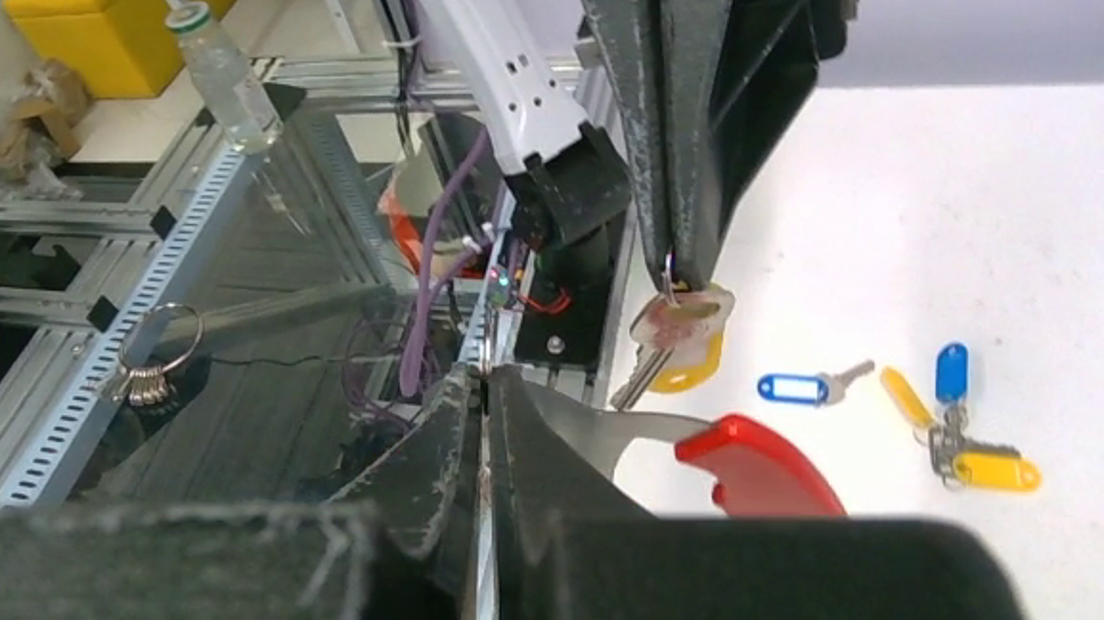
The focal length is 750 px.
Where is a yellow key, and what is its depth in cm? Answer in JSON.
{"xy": [898, 385], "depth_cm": 51.8}
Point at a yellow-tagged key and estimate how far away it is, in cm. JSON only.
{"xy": [986, 471], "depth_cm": 47.1}
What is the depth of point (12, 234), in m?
0.859
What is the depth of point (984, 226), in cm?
59.1
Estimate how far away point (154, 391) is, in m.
0.667
